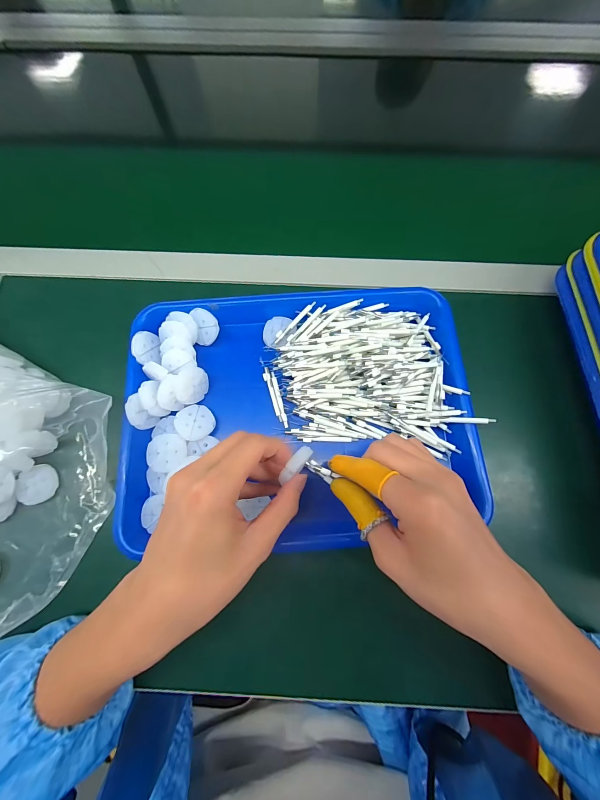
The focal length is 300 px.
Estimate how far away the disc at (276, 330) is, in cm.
31.7
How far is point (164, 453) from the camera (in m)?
0.277
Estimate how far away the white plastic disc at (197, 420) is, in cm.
28.9
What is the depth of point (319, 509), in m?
0.275
